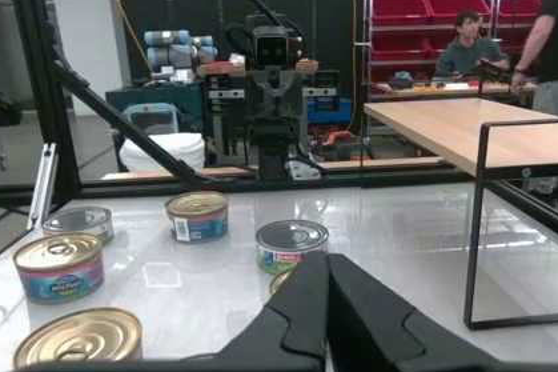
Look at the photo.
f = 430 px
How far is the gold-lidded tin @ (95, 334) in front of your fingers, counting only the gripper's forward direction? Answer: 17.5 cm
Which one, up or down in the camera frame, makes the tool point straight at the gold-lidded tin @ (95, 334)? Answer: Down
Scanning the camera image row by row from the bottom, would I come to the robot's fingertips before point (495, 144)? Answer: Yes
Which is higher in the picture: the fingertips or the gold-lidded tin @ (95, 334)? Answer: The fingertips
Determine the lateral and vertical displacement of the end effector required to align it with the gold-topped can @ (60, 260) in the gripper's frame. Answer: 24.5 cm left and 16.1 cm down
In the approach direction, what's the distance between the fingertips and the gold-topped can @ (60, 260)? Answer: 29.3 cm
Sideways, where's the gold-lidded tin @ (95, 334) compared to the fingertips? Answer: 15.9 cm left
